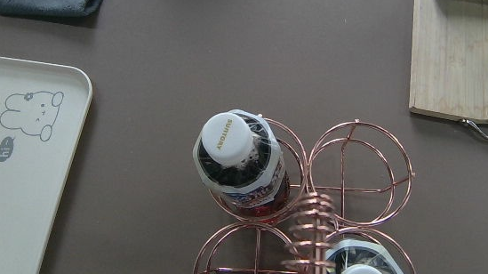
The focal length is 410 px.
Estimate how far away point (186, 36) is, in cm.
52.1
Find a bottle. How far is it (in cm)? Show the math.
Pixel: (236, 153)
Endpoints: (201, 178), (281, 151)
Span in the image = sqrt((281 - 201)**2 + (178 - 151)**2) = 84 px
Actual span ~ 6.0 cm
Distance from the camera = focal length * actual span / span in the image = 410 * 6.0 / 84 = 29.3 cm
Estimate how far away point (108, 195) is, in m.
0.446
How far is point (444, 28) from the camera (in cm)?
53.1
